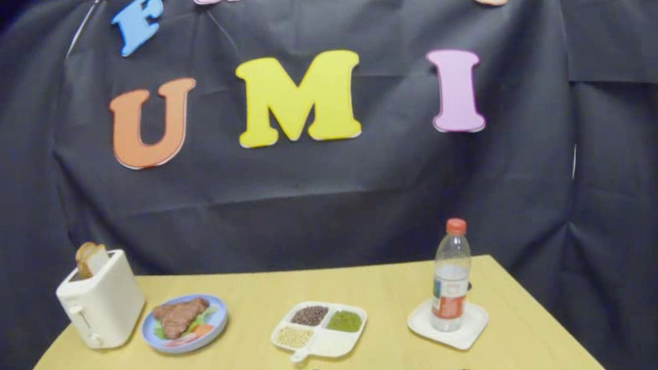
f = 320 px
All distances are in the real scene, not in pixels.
distance from the spot at pixel (x=622, y=186) to the spot at pixel (x=320, y=108) is roughly 90.7 cm
The z-distance from the camera to the spot at pixel (x=622, y=186) is 59.5 cm.
The distance separating the spot at pixel (x=611, y=153) and the spot at pixel (x=505, y=122) is roughly 35.4 cm.
As the crow flies, the spot at pixel (x=444, y=91) to the spot at pixel (x=536, y=276) is 78.3 cm.
Of the spot at pixel (x=536, y=276) and the spot at pixel (x=611, y=153), nearest the camera position is the spot at pixel (x=611, y=153).
